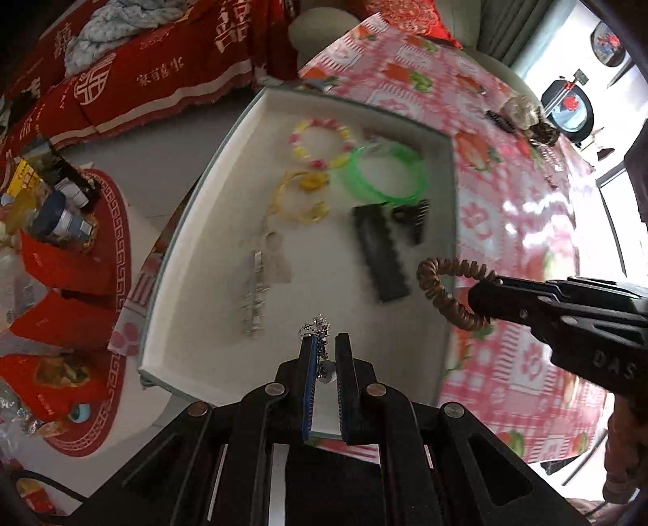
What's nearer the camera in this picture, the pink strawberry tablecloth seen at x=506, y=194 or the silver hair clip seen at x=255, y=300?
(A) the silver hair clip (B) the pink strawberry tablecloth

(A) the silver hair clip

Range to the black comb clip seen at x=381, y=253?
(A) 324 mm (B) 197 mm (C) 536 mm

(B) 197 mm

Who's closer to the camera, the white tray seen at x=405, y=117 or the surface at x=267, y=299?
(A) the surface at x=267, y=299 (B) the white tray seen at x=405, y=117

(A) the surface at x=267, y=299

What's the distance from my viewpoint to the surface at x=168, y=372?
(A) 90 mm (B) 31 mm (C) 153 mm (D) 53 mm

(C) 153 mm

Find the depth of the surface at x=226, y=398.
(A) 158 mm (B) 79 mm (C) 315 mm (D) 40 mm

(A) 158 mm

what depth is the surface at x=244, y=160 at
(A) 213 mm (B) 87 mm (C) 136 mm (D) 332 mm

(A) 213 mm

